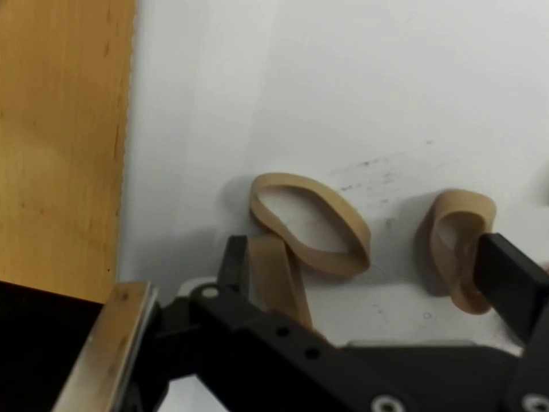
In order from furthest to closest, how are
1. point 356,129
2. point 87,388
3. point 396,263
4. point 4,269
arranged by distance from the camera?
point 4,269 > point 396,263 > point 356,129 > point 87,388

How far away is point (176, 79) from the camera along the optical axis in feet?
0.459

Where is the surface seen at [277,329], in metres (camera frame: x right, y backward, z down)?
(0.001, -0.091, 0.027)

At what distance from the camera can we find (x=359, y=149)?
0.148m

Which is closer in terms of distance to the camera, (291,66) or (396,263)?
(291,66)

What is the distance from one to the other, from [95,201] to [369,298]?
25.9 cm

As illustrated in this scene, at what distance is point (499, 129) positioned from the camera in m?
0.140

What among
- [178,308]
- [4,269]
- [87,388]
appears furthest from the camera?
[4,269]

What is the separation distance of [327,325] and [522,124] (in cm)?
11.3

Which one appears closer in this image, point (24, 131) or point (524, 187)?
point (524, 187)

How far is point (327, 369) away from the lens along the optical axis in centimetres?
7.8

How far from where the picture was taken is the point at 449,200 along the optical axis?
15.0cm

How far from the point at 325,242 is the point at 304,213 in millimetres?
16

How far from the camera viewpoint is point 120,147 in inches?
12.83

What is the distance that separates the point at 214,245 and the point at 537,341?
0.119 m

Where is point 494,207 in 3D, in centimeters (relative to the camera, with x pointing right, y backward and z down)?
(8.2, -15.3, 0.1)

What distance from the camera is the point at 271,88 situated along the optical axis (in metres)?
0.140

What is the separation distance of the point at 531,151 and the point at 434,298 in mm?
71

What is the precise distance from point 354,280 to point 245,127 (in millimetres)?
79

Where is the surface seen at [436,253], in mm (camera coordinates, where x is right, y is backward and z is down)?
(62, -160, 18)

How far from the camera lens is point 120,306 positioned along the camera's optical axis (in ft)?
0.361

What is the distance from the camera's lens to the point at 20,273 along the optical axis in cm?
39.6

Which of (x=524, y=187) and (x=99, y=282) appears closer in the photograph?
(x=524, y=187)
